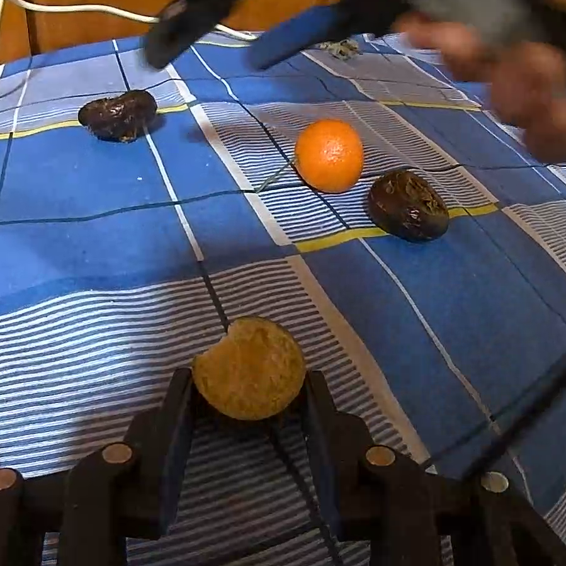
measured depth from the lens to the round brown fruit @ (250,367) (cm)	11
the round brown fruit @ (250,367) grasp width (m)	0.03
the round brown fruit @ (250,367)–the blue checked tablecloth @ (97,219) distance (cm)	11
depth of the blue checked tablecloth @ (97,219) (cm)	18
